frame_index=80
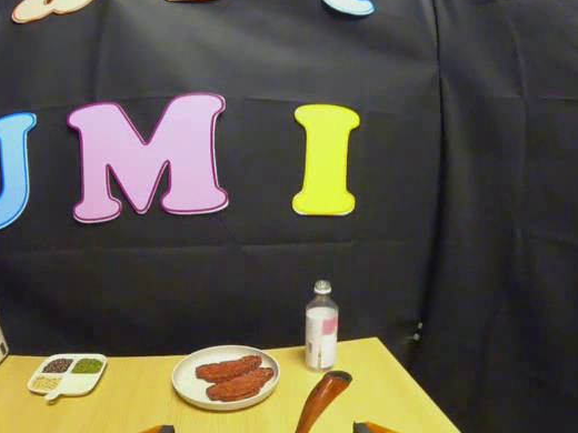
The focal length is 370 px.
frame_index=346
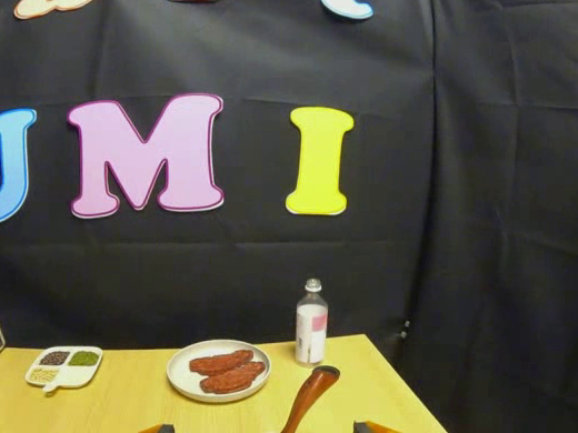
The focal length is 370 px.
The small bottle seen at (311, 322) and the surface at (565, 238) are 58.4 cm apart.
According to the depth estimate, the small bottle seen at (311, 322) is 63.5 cm from the camera.
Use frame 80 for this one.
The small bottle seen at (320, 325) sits 60.7 cm from the camera.
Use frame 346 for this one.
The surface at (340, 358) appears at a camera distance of 67.5 cm.
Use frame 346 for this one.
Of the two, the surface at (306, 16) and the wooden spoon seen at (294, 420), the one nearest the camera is the wooden spoon seen at (294, 420).
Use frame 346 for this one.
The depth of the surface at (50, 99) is 65.8 cm.
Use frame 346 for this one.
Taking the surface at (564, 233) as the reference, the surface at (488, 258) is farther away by 18.7 cm.
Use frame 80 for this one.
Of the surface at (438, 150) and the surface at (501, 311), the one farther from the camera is the surface at (438, 150).
